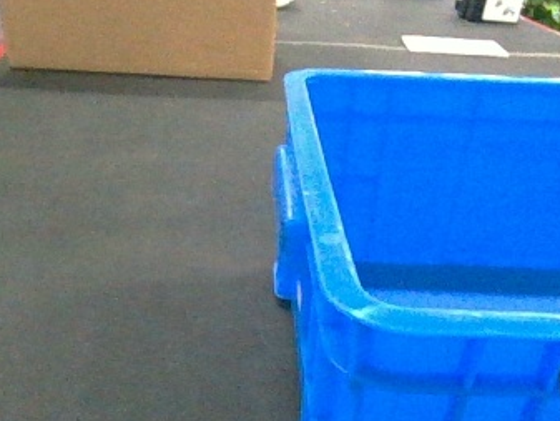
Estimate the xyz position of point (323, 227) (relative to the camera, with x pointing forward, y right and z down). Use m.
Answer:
(0.289, 0.018, 0.008)

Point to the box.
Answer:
(477,310)

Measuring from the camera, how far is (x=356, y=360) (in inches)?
9.40

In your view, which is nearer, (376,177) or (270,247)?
(376,177)

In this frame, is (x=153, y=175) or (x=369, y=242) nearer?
(x=369, y=242)

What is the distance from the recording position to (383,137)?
533mm

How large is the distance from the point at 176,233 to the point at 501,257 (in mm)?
292

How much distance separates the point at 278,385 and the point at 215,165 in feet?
1.38

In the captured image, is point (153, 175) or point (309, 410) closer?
point (309, 410)

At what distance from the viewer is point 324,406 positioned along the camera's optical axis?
0.881 ft

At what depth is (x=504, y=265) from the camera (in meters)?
0.59

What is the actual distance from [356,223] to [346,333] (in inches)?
12.96

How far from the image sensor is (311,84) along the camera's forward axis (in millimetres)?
512

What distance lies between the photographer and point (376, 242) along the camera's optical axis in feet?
1.88

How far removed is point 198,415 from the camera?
16.21 inches

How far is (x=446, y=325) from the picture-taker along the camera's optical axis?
225mm

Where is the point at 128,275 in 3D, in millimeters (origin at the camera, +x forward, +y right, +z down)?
(566, -129, 56)

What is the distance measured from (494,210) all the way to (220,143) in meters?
0.42
